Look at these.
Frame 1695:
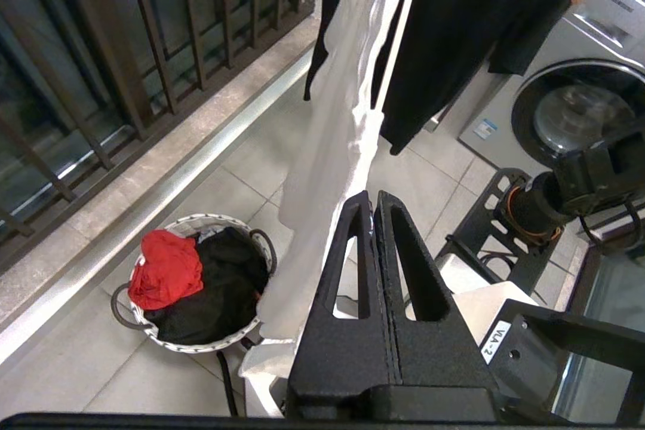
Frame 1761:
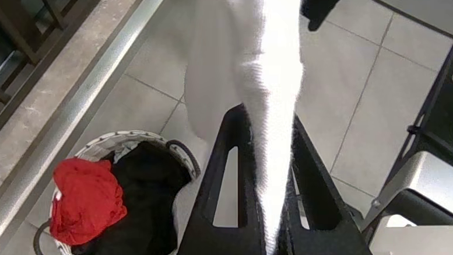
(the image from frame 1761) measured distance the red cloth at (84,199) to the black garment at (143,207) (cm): 14.0
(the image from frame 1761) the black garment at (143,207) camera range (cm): 93.7
